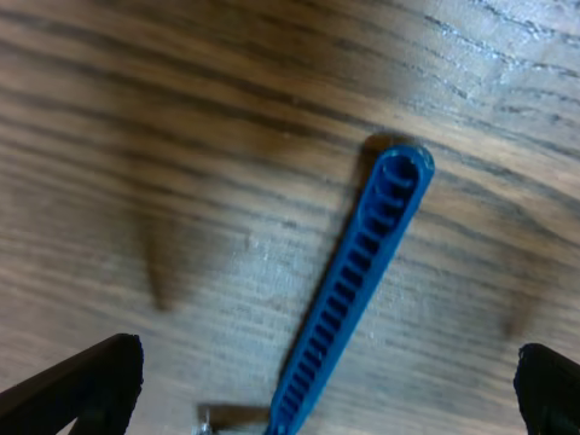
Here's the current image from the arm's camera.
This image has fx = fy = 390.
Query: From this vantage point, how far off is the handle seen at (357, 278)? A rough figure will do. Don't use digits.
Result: nine centimetres
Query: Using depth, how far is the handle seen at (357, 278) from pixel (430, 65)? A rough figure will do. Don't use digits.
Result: five centimetres
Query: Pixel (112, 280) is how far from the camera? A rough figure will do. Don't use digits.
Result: eleven centimetres
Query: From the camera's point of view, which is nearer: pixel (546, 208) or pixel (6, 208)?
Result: pixel (546, 208)
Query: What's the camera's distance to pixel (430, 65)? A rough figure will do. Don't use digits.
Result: seven centimetres
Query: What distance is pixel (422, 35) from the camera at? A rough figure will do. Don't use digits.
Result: seven centimetres
